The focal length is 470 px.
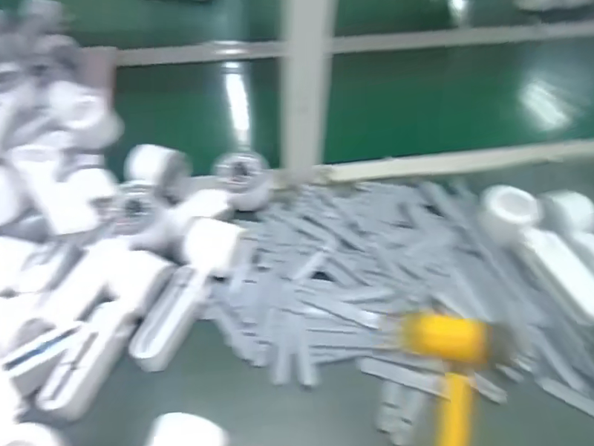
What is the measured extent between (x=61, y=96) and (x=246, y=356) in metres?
0.433

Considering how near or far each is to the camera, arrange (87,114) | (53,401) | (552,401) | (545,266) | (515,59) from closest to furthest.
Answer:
(53,401)
(552,401)
(545,266)
(87,114)
(515,59)

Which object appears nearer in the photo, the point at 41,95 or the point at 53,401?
the point at 53,401

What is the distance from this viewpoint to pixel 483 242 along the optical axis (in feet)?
1.781

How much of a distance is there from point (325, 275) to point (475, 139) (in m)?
1.010

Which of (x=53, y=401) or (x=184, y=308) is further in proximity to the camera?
(x=184, y=308)

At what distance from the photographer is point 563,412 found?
0.448 meters

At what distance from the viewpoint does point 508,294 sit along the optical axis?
0.508 meters

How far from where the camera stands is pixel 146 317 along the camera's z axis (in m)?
0.442

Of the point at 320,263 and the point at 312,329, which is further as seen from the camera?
the point at 320,263

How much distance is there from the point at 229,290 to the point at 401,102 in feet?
3.559

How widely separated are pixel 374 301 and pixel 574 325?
200mm

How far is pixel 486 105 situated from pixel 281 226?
97.3 cm

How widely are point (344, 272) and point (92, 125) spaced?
14.33 inches

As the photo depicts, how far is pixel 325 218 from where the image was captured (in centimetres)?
55.5

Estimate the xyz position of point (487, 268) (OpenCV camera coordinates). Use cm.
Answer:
(20.8, 5.0, 52.6)

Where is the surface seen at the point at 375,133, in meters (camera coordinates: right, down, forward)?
(0.245, -0.281, 1.491)

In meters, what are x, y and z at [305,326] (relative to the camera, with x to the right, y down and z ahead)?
(0.008, 0.102, 0.465)

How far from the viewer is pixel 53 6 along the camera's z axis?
77.4 cm

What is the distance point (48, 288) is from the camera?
1.513 feet

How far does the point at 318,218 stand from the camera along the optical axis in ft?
1.820

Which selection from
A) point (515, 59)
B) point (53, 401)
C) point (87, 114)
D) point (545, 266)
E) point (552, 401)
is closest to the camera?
point (53, 401)

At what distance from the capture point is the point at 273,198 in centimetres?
58.7
